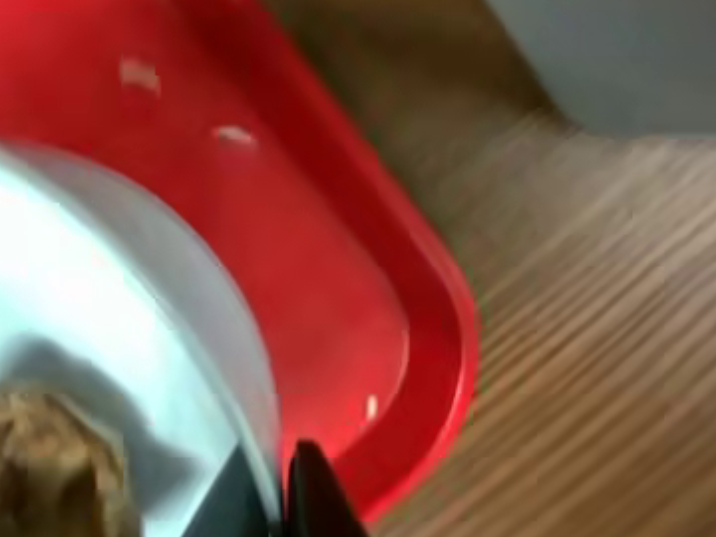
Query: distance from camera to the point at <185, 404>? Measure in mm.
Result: 108mm
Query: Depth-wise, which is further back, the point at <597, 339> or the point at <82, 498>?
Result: The point at <597, 339>
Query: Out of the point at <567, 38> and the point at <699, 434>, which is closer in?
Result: The point at <567, 38>
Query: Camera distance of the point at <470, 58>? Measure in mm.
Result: 170mm
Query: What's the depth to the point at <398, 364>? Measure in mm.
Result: 184mm
